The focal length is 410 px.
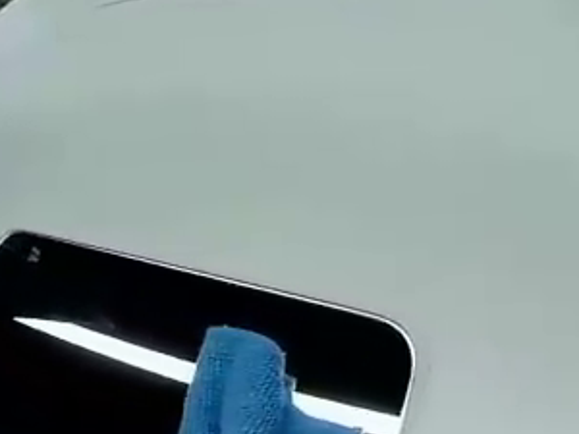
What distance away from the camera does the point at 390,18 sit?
307 mm

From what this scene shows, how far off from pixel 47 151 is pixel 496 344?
296 mm

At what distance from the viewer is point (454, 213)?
17.9cm

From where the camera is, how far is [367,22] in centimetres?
30.4

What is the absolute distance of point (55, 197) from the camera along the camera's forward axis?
0.220m

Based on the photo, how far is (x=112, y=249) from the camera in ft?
0.604

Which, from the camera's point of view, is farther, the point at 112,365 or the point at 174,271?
the point at 174,271

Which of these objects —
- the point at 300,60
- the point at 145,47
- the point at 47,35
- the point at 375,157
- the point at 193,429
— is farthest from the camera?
the point at 47,35

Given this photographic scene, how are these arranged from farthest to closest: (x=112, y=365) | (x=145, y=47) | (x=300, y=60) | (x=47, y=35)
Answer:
(x=47, y=35) → (x=145, y=47) → (x=300, y=60) → (x=112, y=365)

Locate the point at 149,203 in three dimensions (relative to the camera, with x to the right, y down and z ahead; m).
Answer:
(-0.072, -0.008, 0.203)

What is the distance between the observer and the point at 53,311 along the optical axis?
6.42 inches

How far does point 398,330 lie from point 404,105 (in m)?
0.143

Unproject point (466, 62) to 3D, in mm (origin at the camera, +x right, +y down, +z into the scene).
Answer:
(128, -114, 259)

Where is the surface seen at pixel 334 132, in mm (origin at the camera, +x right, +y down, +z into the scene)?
(25, -47, 219)

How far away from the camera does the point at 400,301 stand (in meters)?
0.155

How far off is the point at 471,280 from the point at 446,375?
0.043m

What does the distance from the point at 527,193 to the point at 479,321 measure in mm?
80

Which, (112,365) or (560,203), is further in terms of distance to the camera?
(560,203)

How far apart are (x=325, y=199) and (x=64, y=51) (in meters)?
0.356

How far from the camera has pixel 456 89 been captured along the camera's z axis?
23.8 centimetres

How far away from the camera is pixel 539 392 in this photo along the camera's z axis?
12.5 cm

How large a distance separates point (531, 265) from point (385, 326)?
79mm
